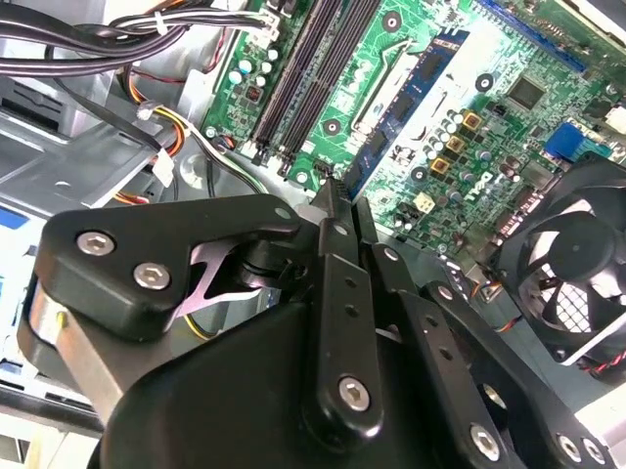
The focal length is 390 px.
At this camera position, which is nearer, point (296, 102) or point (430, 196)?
point (296, 102)

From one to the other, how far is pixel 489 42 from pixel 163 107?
213 mm

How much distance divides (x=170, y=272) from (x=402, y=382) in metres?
0.054

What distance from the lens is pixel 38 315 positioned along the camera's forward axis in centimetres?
7.7

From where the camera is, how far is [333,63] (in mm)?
247

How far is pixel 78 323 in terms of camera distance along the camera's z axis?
0.071m

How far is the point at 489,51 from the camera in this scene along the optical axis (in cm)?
24.8

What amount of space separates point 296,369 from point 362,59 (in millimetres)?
226

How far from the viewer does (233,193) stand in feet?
1.009

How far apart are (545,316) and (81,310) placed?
227 millimetres

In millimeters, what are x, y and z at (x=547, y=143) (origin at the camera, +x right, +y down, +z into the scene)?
(170, -64, 277)

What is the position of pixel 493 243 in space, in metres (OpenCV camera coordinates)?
(0.132, 0.009, 0.280)

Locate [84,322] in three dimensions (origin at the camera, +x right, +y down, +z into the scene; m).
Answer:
(-0.042, 0.017, 0.071)

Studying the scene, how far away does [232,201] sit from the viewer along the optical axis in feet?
0.365

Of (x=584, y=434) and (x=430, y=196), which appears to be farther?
(x=430, y=196)

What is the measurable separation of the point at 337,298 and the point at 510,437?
5.4cm

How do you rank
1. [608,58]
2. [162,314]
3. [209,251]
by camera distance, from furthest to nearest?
[608,58] > [209,251] > [162,314]

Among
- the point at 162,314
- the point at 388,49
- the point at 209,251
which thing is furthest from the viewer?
the point at 388,49

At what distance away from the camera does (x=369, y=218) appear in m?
0.150

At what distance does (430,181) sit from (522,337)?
12.4 centimetres

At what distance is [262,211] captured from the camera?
11.4 centimetres

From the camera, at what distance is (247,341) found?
0.075 meters

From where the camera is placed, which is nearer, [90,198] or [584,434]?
[584,434]
